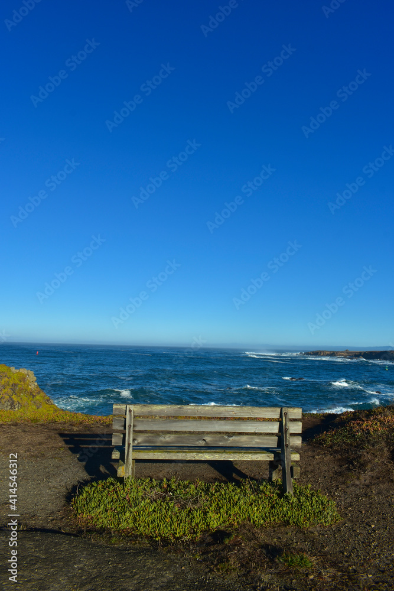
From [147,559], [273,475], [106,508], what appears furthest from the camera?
[273,475]

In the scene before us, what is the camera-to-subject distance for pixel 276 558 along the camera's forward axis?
428cm

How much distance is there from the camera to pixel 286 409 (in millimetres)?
6160

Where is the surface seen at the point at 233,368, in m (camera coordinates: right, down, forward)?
(6.13, 12.21, 57.09)

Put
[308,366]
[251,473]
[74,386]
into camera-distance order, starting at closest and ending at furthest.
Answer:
[251,473]
[74,386]
[308,366]

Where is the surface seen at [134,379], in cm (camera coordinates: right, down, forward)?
(-678, 914, 3731)

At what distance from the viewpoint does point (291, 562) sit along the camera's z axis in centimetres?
418

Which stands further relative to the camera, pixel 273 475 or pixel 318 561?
pixel 273 475

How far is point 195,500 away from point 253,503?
93cm

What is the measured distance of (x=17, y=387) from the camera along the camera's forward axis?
13.3 m

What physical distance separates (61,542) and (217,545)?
207 centimetres

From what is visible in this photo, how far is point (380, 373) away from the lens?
57.0 metres

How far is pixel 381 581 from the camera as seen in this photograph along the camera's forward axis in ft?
13.0

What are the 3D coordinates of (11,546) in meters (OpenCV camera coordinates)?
(-2.36, 3.20, 4.34)

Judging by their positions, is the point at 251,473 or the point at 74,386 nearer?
the point at 251,473

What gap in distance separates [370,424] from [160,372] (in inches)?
1501

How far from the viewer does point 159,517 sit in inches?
198

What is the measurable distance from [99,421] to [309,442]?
7.16 meters

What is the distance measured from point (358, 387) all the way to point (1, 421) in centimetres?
3404

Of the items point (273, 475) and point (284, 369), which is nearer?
point (273, 475)

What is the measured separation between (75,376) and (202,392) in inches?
624

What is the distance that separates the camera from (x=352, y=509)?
229 inches

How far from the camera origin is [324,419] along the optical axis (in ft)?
45.0
